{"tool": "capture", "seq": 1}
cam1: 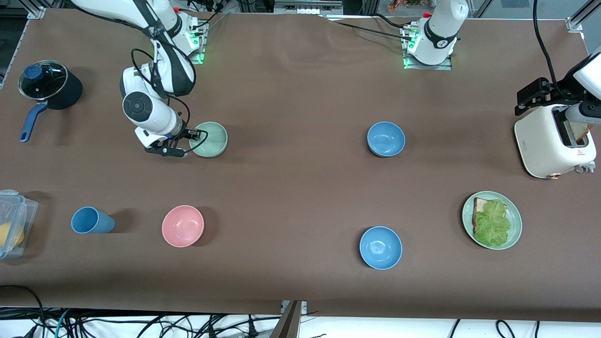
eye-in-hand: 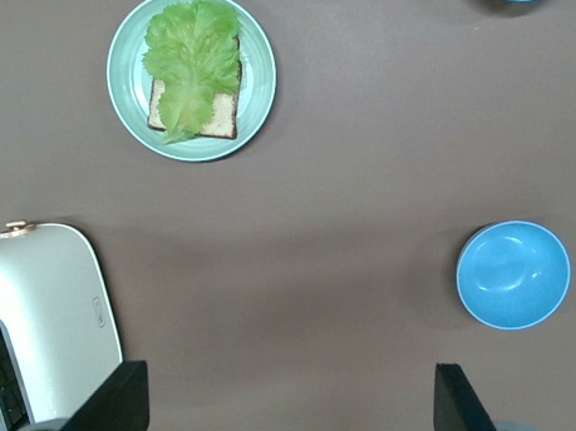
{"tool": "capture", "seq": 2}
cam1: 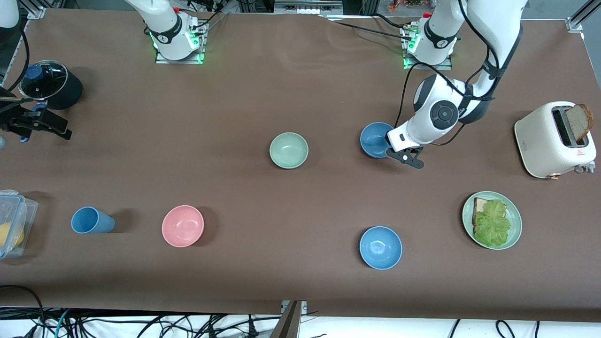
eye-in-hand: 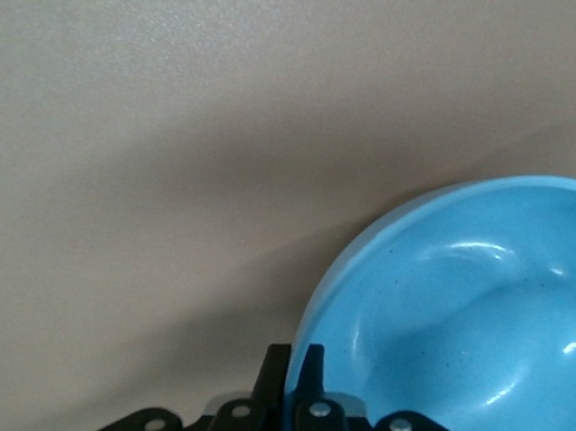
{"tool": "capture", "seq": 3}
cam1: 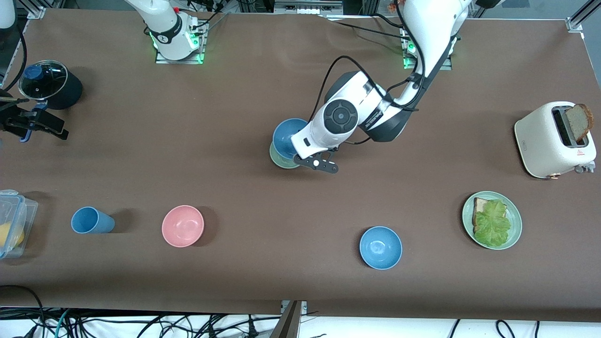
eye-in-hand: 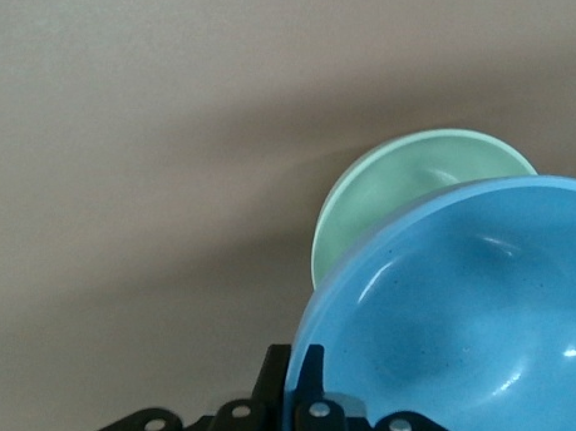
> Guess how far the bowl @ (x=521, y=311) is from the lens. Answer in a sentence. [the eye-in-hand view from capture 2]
The camera is 16.7 centimeters from the bowl @ (x=521, y=311).
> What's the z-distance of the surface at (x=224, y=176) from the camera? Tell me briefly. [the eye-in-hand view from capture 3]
Close to 28.2 centimeters.
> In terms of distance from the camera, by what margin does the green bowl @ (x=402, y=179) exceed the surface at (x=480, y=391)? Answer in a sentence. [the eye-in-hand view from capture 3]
I'd say 9.9 centimeters.
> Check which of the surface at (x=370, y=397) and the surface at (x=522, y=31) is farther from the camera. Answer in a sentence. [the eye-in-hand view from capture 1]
I think the surface at (x=370, y=397).
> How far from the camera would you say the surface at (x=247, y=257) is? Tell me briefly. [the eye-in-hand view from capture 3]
30.1 centimeters, roughly.
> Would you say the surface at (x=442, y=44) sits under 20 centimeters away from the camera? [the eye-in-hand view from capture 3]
nope
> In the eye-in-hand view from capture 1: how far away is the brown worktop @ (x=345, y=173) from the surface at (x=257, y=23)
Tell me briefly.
Best guess: 20.9 centimeters.
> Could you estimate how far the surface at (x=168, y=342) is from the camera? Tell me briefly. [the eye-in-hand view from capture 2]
Approximately 18.7 centimeters.
